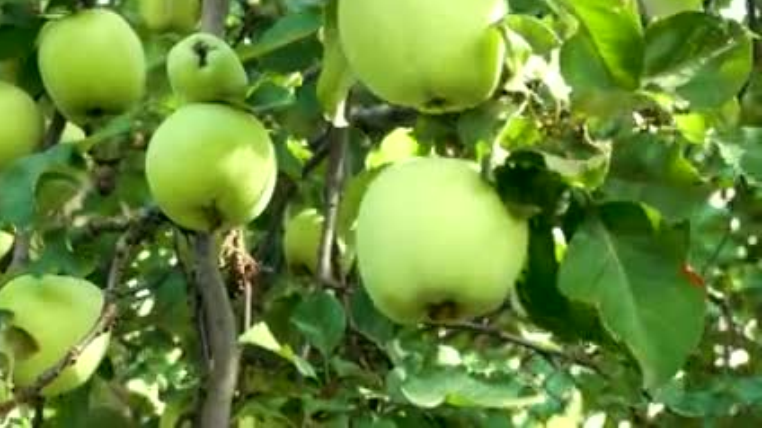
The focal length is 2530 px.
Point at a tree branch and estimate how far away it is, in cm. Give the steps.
Pixel: (333, 204)
Edge pixels: (324, 286), (342, 101)
Size in pixels = sqrt((342 - 324)**2 + (286 - 101)**2) = 186 px
Actual size ~ 10.7 cm
Depth = focal length * actual size / size in pixels = 2530 * 10.7 / 186 = 145.5 cm
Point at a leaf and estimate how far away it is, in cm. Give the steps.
Pixel: (637, 286)
Edge pixels: (592, 213), (682, 365)
Size in pixels = sqrt((682 - 592)**2 + (365 - 213)**2) = 177 px
Actual size ~ 6.9 cm
Depth = focal length * actual size / size in pixels = 2530 * 6.9 / 177 = 98.6 cm
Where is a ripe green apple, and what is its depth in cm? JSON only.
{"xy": [423, 24], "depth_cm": 98.0}
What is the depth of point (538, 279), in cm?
102.6
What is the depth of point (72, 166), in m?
1.192
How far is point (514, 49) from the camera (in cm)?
98.9
